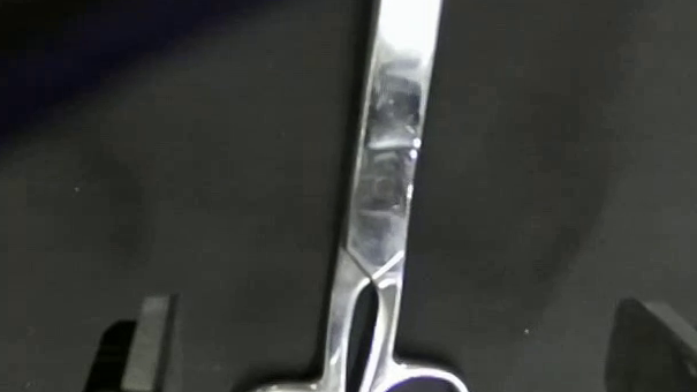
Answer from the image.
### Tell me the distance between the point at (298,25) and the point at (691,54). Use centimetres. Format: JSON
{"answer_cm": 7.6}

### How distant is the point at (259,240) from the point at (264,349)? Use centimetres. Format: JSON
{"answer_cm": 2.7}

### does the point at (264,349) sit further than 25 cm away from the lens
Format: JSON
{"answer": false}

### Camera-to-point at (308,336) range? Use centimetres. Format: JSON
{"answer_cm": 17.7}

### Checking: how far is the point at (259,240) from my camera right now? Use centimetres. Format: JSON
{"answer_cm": 16.7}

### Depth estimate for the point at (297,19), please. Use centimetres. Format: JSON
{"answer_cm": 15.2}

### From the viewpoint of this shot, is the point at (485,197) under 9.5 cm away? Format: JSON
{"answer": false}

